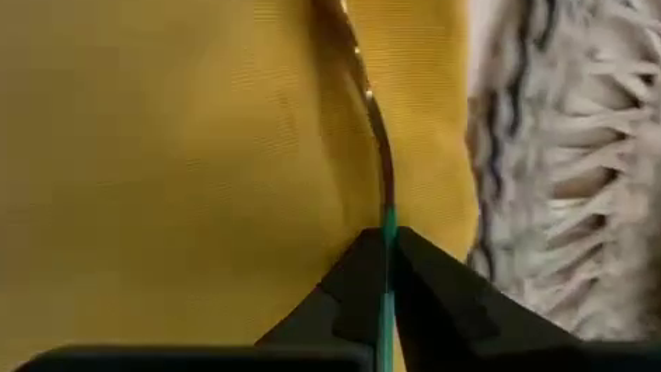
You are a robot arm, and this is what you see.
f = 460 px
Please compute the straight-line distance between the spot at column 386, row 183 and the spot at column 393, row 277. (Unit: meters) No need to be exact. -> Close to 0.02 meters.
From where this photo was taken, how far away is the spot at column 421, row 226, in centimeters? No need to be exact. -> It's roughly 11 centimeters from the lens.
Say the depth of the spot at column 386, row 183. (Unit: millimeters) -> Somewhere near 104 millimeters.
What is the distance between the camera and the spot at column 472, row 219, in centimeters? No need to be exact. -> It's roughly 12 centimeters from the lens.
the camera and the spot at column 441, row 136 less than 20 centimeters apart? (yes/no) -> yes
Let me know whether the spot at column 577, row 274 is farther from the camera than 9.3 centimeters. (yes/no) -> yes
